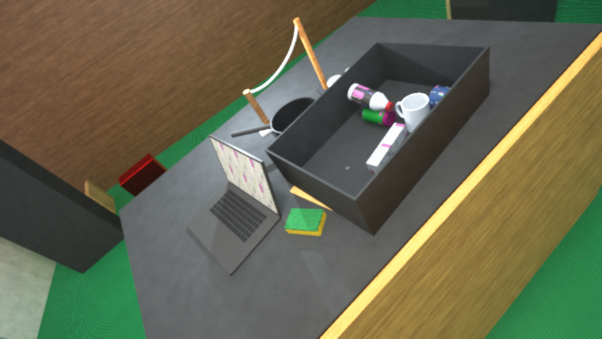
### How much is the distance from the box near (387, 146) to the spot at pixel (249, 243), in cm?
52.9

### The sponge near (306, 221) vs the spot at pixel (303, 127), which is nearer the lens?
sponge near (306, 221)

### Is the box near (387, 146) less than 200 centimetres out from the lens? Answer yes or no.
Yes

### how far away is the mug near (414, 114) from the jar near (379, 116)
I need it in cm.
13.3

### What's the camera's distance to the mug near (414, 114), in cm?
90.9

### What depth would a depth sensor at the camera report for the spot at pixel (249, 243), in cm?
95.4

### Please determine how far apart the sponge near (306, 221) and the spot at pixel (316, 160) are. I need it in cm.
27.7

